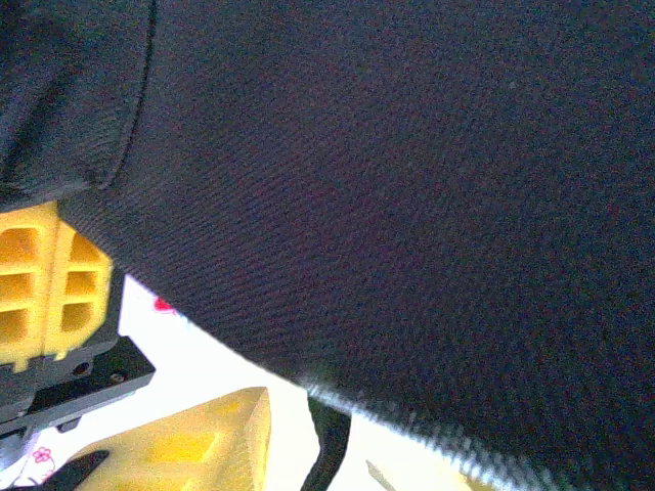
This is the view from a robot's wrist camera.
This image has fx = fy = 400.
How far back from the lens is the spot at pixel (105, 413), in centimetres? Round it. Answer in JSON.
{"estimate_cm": 55}

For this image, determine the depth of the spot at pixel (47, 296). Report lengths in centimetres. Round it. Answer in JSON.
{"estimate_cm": 12}

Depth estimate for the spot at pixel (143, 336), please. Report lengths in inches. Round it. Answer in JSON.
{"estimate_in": 24}

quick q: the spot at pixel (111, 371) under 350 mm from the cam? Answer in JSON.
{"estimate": true}

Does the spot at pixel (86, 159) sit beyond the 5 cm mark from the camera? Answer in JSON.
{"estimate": true}

